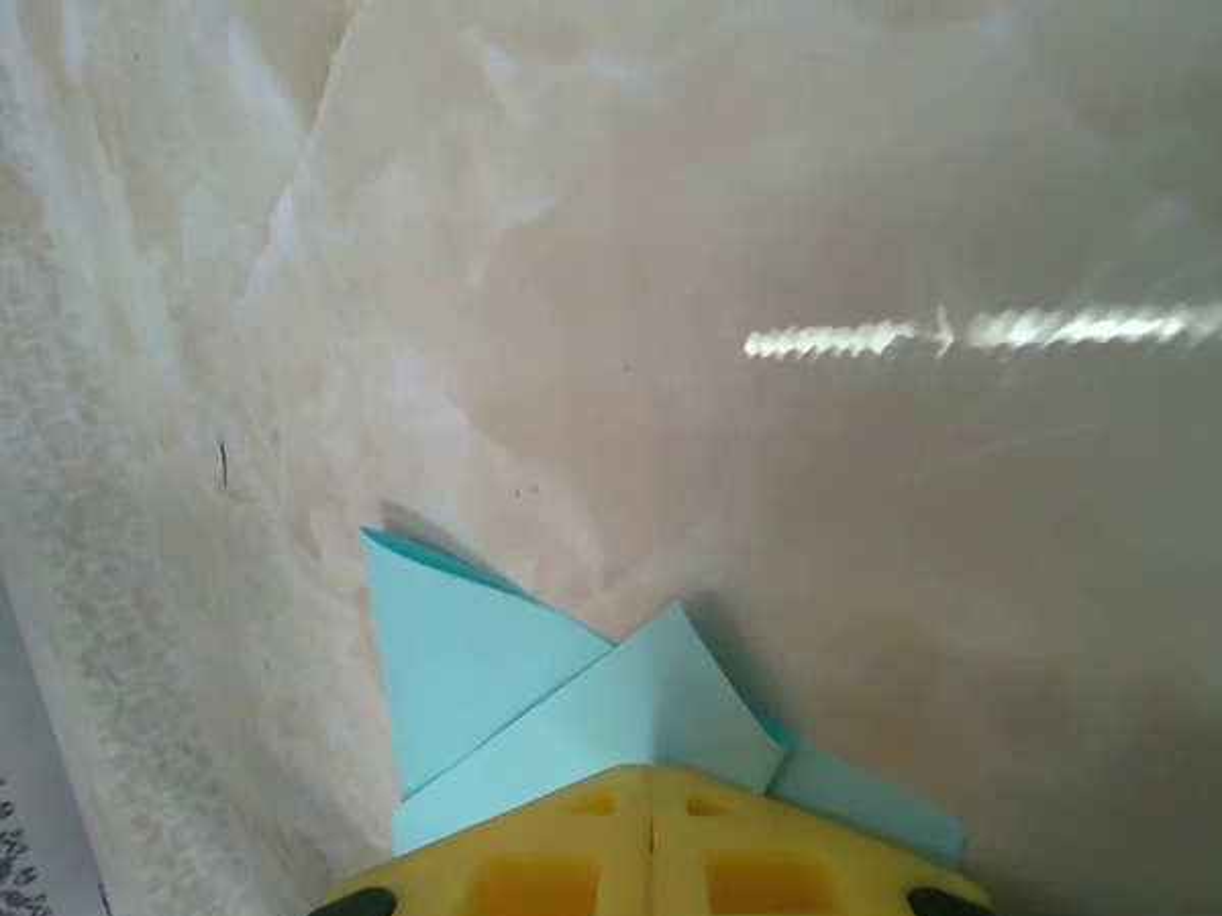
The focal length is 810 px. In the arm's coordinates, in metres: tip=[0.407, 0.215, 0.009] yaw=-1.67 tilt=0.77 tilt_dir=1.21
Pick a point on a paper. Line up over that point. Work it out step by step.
Paper: at (521, 664)
Where the gripper would land: (668, 795)
Gap right in the image: about -0.025 m
Gap up in the image: about 0.009 m
Image right, in the arm's axes = (cos(yaw), sin(yaw)) = (cos(-1.67), sin(-1.67)) = (-0.099, -0.995)
Image up, in the arm's axes = (-sin(yaw), cos(yaw)) = (0.995, -0.099)
Move = gap right * image right + gap up * image up = -0.025 * (-0.099, -0.995) + 0.009 * (0.995, -0.099) = (0.011, 0.024) m
New position = tip + move = (0.407, 0.215) + (0.011, 0.024) = (0.418, 0.239) m
Distance to move = sqrt(0.011^2 + 0.024^2) = 0.026 m
Lined up before the move (within 0.02 m)? 0.026 >= 0.02, so no
